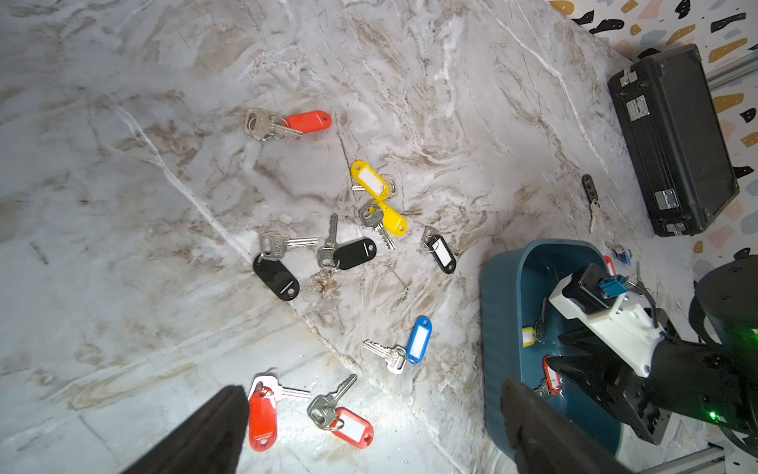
Input: In this picture, the blue-tagged key near x=422, y=331 is left of the gripper or right?
Output: right
Input: In this picture, the silver key near x=274, y=244 is left of the gripper or right?
Output: left
Input: In this picture, the red tag near x=309, y=122 is left of the gripper or right?
Output: left
Input: find the forward offset of the red tag near x=309, y=122 from the fingertips along the tool axis
[inches]
Output: 9 inches
Input: Distance the end effector must still advance to draw even with the blue-tagged key near x=422, y=331? [inches]
Output: 6 inches
Input: How far must the end effector move forward until its tips are level with the silver key near x=274, y=244? [inches]
Output: 6 inches
